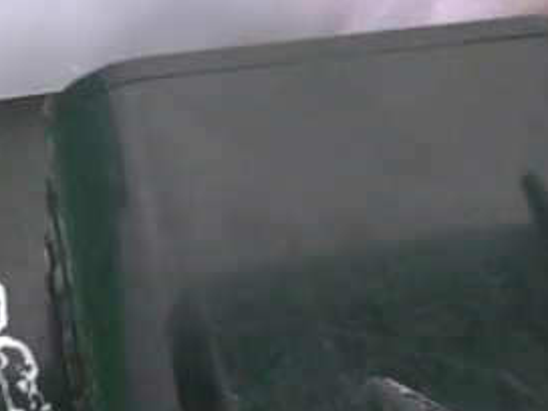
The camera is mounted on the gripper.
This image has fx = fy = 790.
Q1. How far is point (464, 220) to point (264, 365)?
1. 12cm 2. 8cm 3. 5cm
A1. 2.

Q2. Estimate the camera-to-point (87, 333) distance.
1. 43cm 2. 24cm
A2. 2.

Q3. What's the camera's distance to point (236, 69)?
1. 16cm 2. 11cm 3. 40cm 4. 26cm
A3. 4.

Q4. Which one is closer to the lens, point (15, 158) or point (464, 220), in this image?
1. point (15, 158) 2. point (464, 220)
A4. 2.

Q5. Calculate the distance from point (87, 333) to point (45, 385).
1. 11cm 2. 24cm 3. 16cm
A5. 3.

